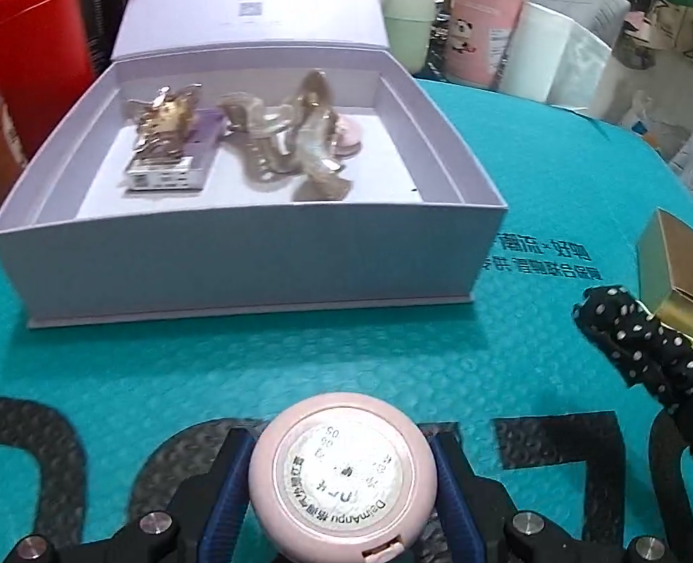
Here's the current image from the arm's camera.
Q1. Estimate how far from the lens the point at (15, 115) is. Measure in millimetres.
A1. 221 millimetres

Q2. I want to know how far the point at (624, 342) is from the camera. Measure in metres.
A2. 0.130 metres

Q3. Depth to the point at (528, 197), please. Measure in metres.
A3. 0.292 metres

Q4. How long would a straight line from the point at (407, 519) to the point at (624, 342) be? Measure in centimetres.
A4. 10.0 centimetres

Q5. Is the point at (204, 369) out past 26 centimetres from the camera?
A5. no

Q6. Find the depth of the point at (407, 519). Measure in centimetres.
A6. 9.0 centimetres

